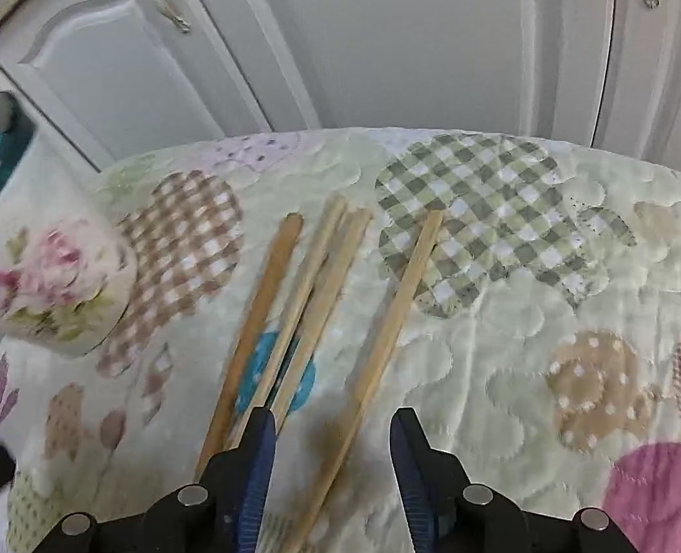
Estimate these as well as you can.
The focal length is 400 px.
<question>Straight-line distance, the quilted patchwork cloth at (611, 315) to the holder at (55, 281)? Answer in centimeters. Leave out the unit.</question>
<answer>25.9</answer>
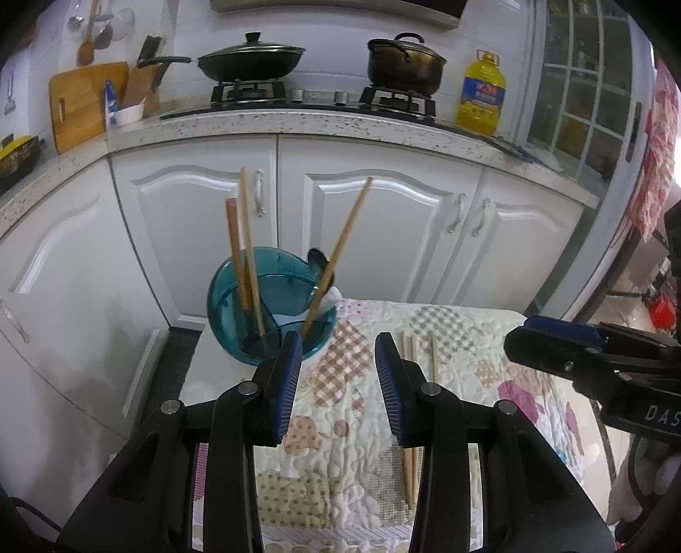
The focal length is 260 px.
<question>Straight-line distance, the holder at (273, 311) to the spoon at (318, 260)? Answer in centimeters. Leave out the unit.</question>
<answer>8.7</answer>
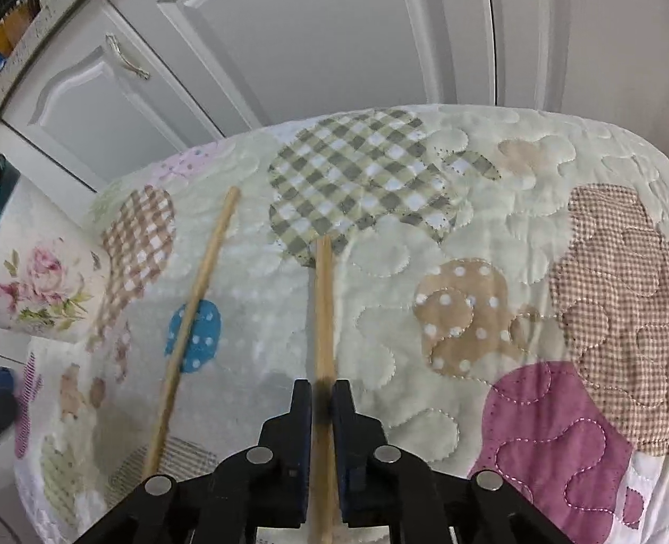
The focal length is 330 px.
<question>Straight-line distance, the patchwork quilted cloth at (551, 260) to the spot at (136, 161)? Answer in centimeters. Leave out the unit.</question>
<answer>72.1</answer>
